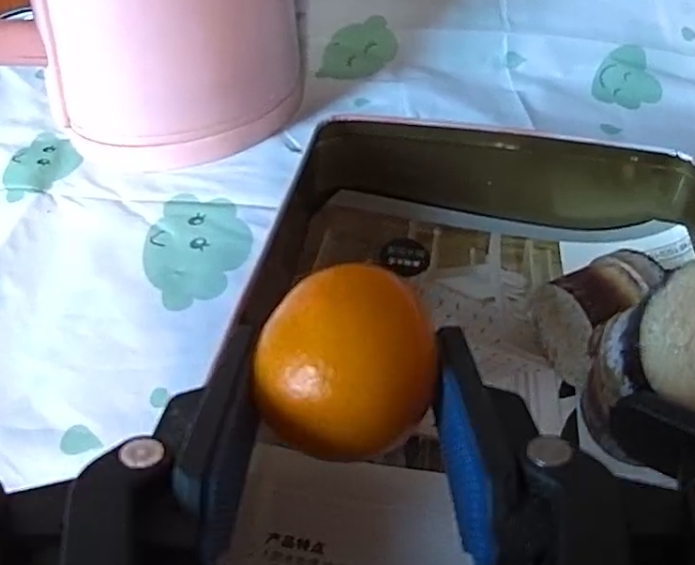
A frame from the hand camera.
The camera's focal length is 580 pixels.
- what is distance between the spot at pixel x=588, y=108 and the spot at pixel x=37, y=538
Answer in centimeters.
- 32.9 cm
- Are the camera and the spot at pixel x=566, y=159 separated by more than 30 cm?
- no
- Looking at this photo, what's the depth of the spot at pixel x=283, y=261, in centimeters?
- 18.0 cm
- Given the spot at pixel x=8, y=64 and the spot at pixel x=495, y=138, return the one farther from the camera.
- the spot at pixel x=8, y=64
